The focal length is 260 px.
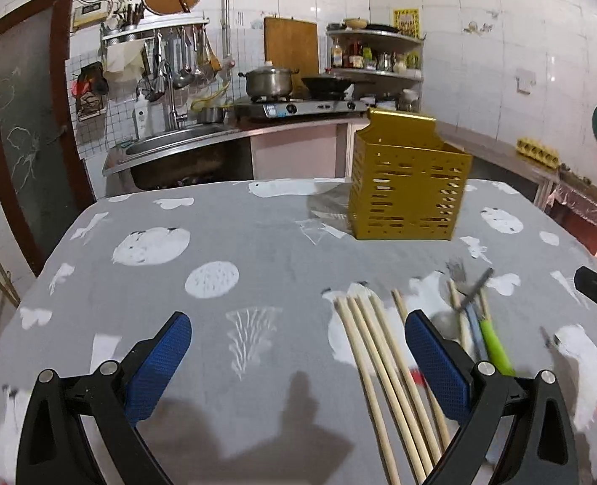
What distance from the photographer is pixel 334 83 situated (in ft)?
4.306

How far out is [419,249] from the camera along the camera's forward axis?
0.323m

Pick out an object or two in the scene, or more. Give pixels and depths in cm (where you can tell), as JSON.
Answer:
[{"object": "grey tablecloth", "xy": [254, 259], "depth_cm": 30.7}, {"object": "door", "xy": [27, 121]}, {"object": "sink", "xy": [178, 139]}, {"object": "pot", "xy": [268, 80], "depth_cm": 112.1}, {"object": "gold perforated utensil holder", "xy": [407, 194], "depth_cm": 30.9}]

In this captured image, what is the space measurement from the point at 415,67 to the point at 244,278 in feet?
6.912

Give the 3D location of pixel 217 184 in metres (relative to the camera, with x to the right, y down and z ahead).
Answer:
(-0.160, -0.115, 0.491)

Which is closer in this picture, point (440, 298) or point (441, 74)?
point (440, 298)

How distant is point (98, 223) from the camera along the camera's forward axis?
36.9 centimetres

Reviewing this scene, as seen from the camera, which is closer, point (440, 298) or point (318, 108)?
point (440, 298)

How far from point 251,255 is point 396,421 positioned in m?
0.240

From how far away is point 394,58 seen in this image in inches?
59.60

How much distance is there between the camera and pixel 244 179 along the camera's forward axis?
1174 mm

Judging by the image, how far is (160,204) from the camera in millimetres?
424

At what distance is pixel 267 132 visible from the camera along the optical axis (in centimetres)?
104.4

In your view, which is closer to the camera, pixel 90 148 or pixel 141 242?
pixel 141 242

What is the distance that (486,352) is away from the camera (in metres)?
0.184

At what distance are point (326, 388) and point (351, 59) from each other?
6.759 feet

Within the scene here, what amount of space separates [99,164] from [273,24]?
1385 mm

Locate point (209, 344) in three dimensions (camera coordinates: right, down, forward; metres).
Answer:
(-0.079, 0.090, 0.209)
